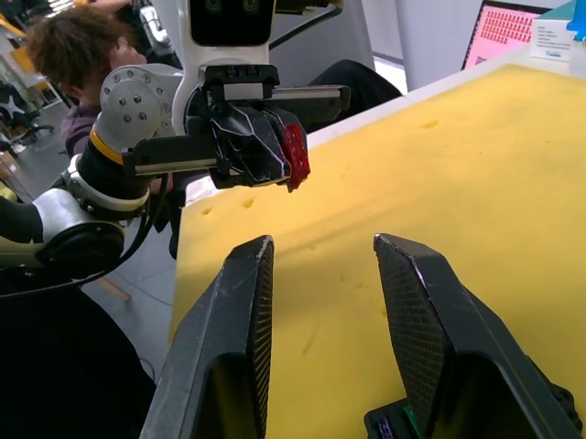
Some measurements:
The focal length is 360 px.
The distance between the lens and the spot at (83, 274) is 31.3 cm.
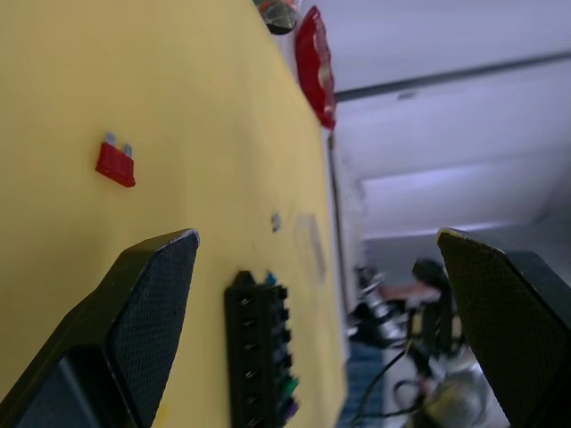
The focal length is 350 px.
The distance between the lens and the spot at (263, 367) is 21.2 cm.
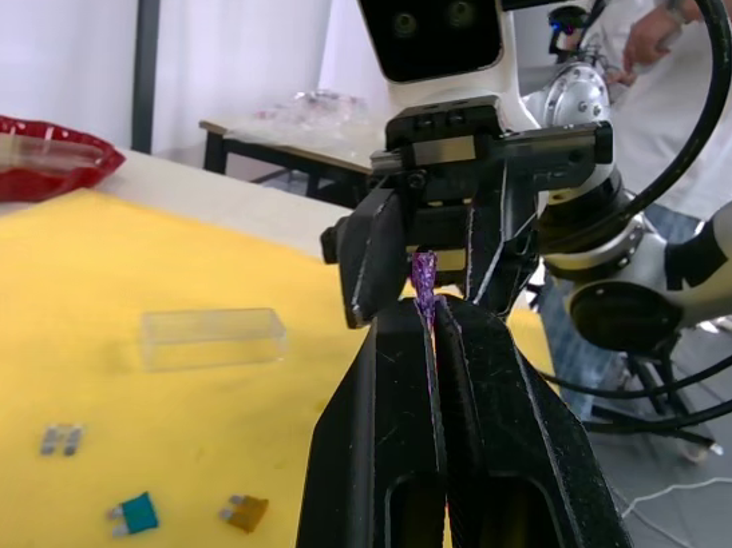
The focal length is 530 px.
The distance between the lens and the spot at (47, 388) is 31.0 cm.
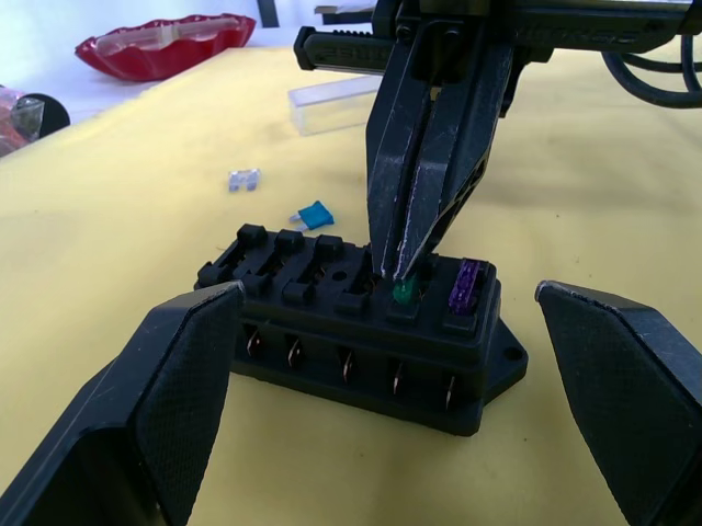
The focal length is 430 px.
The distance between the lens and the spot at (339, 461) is 12.0 cm.
